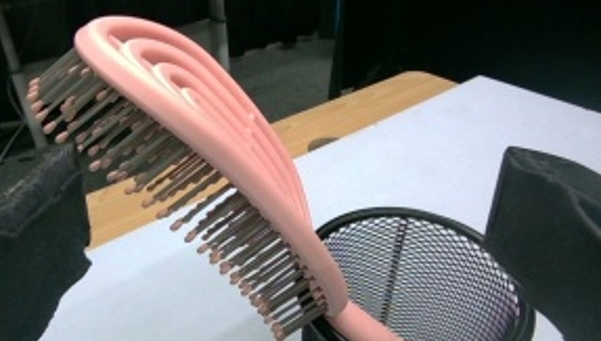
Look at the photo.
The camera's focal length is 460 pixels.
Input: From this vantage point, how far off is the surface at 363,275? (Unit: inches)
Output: 9.3 inches.
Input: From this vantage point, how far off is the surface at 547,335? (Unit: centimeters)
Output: 28.2 centimeters.
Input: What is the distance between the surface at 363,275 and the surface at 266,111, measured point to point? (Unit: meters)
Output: 1.703 meters.
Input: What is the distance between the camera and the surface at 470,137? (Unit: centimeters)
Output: 47.9 centimeters.
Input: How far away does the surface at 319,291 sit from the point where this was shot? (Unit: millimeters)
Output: 131 millimeters.
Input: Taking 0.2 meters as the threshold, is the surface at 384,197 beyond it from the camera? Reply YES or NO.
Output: YES.
